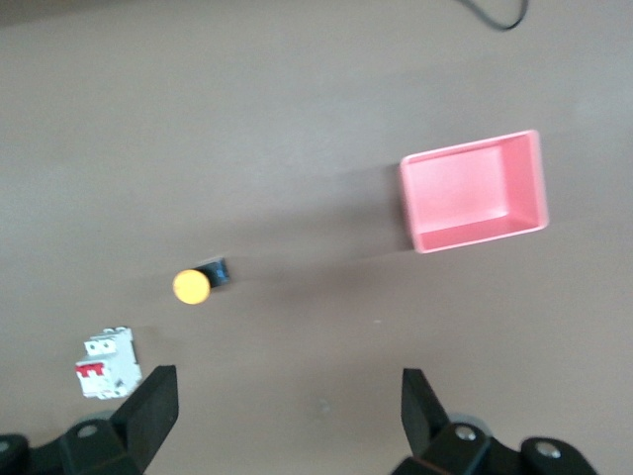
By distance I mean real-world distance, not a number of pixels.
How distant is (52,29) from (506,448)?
597 millimetres

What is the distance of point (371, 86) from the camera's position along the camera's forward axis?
466 millimetres

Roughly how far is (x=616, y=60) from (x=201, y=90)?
50.7 cm

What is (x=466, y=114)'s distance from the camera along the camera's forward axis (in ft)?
1.544

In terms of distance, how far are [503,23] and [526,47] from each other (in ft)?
0.133

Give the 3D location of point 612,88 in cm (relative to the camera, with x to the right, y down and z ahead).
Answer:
(36.1, -18.5, 46.6)

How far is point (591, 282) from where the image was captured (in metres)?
0.499

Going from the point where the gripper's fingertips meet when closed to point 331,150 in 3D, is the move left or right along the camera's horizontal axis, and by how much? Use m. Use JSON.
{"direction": "right", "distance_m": 0.027}

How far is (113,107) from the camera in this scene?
1.538ft

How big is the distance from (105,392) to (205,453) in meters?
0.168

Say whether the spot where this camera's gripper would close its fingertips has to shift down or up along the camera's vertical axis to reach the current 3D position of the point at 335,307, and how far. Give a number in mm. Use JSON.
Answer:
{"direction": "down", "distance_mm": 30}

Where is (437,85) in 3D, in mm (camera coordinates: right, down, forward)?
(145, -188, 466)

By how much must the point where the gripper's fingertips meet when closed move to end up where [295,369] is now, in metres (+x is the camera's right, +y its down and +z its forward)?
(-0.021, 0.116, 0.351)

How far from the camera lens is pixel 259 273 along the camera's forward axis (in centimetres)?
49.8

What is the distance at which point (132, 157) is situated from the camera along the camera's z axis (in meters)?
0.477

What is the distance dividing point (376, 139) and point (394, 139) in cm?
2.2

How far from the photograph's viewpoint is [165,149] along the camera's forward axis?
47.6 centimetres

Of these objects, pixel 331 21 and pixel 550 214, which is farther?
pixel 550 214

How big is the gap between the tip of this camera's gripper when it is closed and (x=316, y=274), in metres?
0.335

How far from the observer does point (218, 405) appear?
0.522m

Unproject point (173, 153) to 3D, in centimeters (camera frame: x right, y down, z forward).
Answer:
(-18.2, -10.6, 47.7)

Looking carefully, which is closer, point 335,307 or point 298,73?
point 298,73

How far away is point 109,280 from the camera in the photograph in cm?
49.9

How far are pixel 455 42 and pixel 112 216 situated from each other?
1.570 feet
